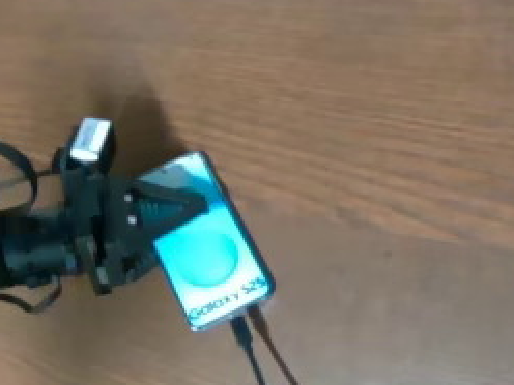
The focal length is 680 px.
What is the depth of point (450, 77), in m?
0.524
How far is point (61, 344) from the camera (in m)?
0.599
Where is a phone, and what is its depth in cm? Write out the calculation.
Position in the image: (216, 272)
Endpoints: (161, 259), (238, 220)
Size in the image = sqrt((238 - 161)^2 + (259 - 220)^2) = 86 px
Physical size ≈ 6.8 cm
Distance = focal length * physical size / size in the image = 680 * 6.8 / 86 = 53.8 cm
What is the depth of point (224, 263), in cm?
52.6
